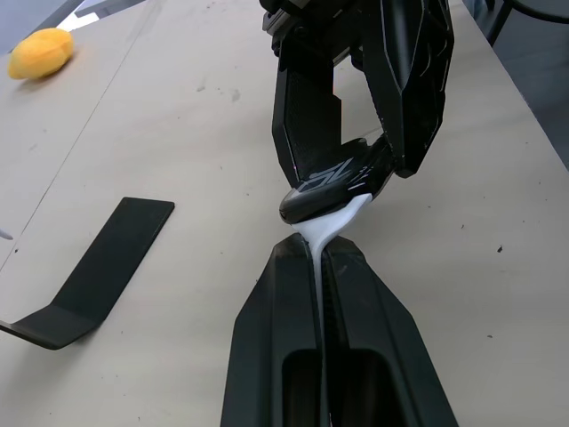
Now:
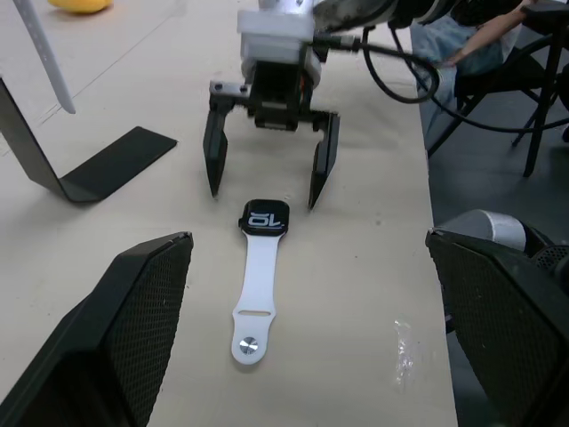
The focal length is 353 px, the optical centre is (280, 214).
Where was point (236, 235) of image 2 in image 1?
hidden
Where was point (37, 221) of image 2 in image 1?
[30, 381]
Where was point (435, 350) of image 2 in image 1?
out of view
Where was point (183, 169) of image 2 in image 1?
[190, 243]
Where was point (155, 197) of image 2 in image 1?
[163, 301]
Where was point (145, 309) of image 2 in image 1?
on the gripper
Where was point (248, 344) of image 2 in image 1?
out of view
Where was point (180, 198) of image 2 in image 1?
[195, 293]
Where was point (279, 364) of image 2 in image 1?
out of view
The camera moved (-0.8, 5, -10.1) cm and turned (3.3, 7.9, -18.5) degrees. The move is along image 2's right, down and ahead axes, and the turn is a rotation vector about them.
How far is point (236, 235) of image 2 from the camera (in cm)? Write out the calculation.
In image 1: hidden, so can't triangulate
Depth by eye ≈ 27.2 cm
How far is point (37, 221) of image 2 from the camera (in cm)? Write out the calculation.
In image 1: (30, 381)
Lens distortion: small
Without the rotation = (30, 381) rotated by (-3.3, -7.9, 18.5) degrees = (-112, 319)
Disparity in x = -112 - 37 = -149 px
Pixels from centre = -112 - 280 = -392 px
Depth = (focal length × move right - pixels from centre × move ahead) / disparity = (353 × (-0.8) - (-392) × (-10.1)) / (-149) = (-282.4 - 3959.2) / (-149) = -4241.6 / (-149) = 28.5 cm
